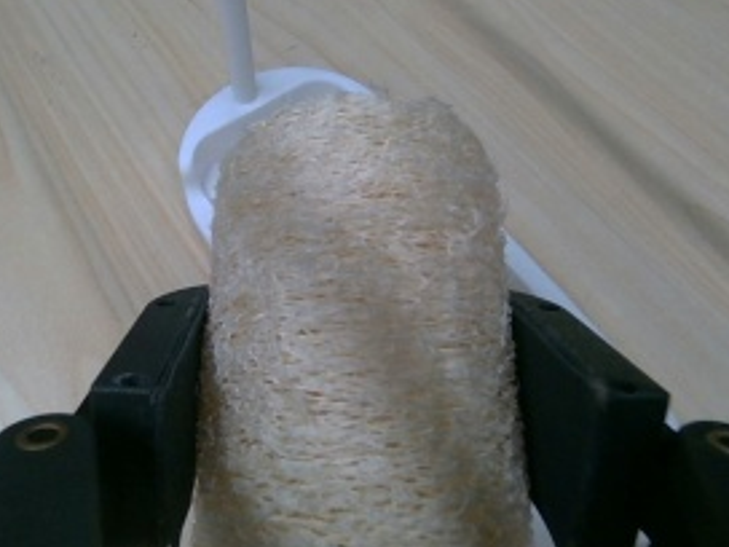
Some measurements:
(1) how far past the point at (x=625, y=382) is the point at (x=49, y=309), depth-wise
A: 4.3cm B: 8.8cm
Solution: B
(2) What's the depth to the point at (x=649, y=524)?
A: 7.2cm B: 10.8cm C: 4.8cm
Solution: A
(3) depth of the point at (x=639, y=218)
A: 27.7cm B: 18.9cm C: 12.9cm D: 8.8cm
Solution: B
